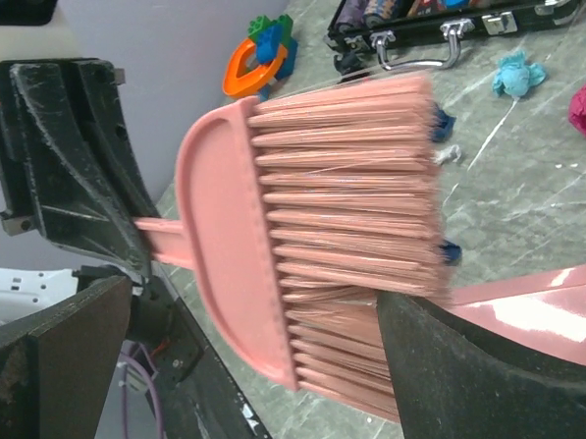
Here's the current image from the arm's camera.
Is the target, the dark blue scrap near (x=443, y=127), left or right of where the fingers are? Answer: right
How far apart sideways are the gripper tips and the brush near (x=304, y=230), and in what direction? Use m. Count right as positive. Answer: 0.019
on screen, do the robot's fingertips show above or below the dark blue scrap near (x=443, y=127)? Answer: below
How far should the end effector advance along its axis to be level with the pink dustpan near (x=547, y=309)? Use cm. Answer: 8.0
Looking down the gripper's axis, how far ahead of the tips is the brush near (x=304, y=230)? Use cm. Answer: 1.5
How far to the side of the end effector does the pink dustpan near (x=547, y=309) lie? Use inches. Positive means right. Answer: 8.5
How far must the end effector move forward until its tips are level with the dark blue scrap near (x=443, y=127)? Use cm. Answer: 28.3
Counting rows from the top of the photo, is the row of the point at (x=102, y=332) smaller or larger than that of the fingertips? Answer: larger
